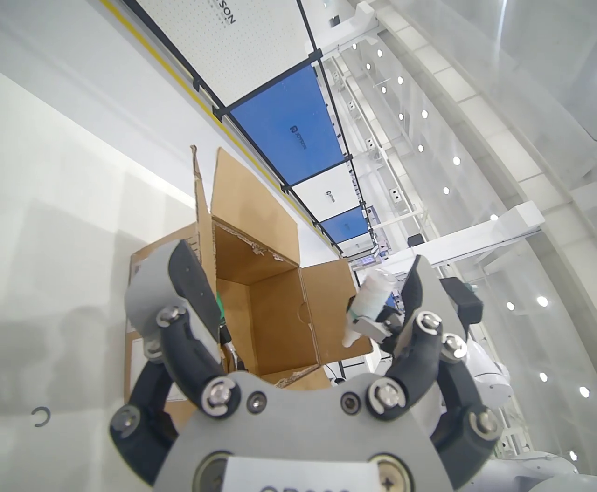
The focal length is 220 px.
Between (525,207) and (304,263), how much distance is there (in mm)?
4090

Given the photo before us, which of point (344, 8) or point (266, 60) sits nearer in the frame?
point (266, 60)

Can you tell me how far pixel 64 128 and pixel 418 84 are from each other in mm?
7232

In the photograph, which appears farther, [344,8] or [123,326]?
[344,8]

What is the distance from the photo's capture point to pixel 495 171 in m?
4.395

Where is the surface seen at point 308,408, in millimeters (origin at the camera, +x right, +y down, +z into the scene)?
(1, 43, 57)

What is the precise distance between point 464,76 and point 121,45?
6108mm

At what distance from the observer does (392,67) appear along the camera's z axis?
19.647ft

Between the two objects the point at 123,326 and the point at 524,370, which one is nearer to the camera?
the point at 123,326

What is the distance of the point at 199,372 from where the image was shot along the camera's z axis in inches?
2.61

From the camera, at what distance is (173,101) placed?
5.338 ft

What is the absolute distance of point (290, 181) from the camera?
336.7 cm

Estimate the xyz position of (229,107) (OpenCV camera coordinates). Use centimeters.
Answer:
(-76.7, -141.9, 222.8)

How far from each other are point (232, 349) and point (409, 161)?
7.600 metres

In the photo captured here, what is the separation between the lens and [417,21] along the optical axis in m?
4.897

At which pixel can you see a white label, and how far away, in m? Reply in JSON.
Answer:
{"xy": [298, 475], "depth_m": 0.045}

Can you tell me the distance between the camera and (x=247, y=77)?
2.004 metres

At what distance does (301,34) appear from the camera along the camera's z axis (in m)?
1.786
